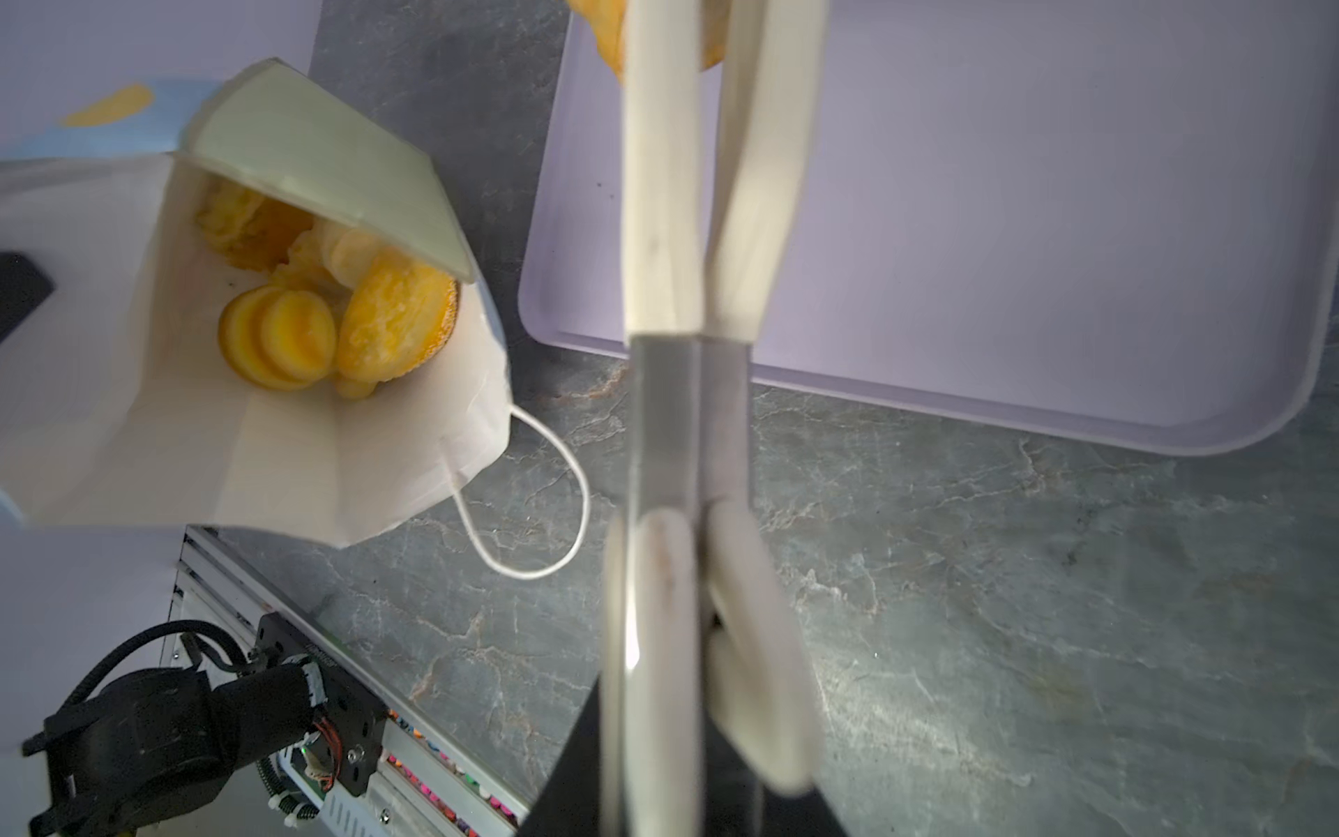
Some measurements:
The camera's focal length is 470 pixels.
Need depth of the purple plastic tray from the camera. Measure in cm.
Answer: 19.6 centimeters
